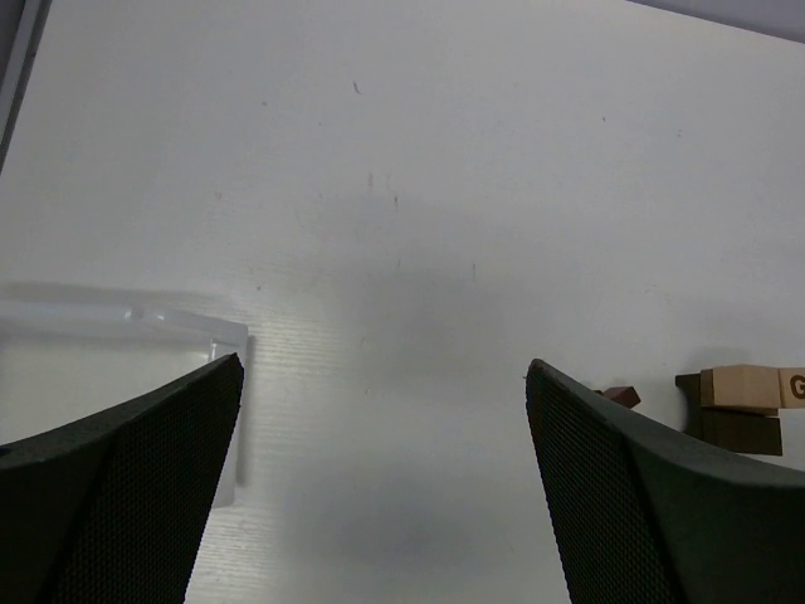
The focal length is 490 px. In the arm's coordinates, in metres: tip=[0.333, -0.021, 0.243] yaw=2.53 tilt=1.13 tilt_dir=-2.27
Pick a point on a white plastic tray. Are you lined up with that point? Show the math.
White plastic tray: at (91, 357)
Going straight down, the gripper lands at: (339, 401)
Error right in the picture ≈ -0.179 m
Error up in the picture ≈ 0.026 m
Picture right, in the arm's axes = (cos(yaw), sin(yaw)) = (cos(2.53), sin(2.53)) = (-0.819, 0.574)
Picture up, in the arm's axes = (-sin(yaw), cos(yaw)) = (-0.574, -0.819)
Move = error right * picture right + error up * picture up = -0.179 * (-0.819, 0.574) + 0.026 * (-0.574, -0.819) = (0.132, -0.124) m
Target = tip + move = (0.333, -0.021) + (0.132, -0.124) = (0.465, -0.145) m
Length of the move = sqrt(0.132^2 + (-0.124)^2) = 0.181 m
Lined up (within 0.02 m)? 0.181 >= 0.02, so no
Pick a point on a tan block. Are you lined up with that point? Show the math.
Tan block: at (793, 378)
Going straight down, the gripper lands at: (339, 401)
Error right in the picture ≈ 0.330 m
Error up in the picture ≈ 0.019 m
Picture right, in the arm's axes = (cos(yaw), sin(yaw)) = (cos(2.53), sin(2.53)) = (-0.819, 0.574)
Picture up, in the arm's axes = (-sin(yaw), cos(yaw)) = (-0.574, -0.819)
Move = error right * picture right + error up * picture up = 0.330 * (-0.819, 0.574) + 0.019 * (-0.574, -0.819) = (-0.281, 0.174) m
Target = tip + move = (0.333, -0.021) + (-0.281, 0.174) = (0.052, 0.153) m
Length of the move = sqrt((-0.281)^2 + 0.174^2) = 0.331 m
Lined up (within 0.02 m)? 0.331 >= 0.02, so no
